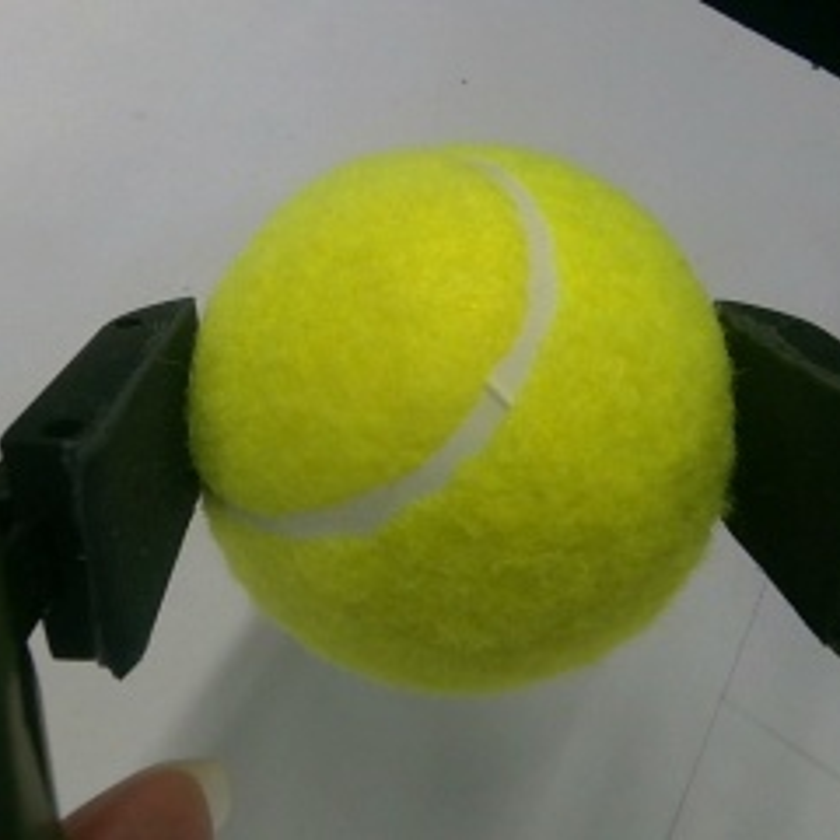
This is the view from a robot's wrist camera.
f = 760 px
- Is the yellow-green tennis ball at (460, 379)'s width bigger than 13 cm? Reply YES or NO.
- NO
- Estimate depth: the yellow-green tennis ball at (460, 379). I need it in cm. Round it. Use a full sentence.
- Relative to the camera, the yellow-green tennis ball at (460, 379) sits at a depth of 8 cm.
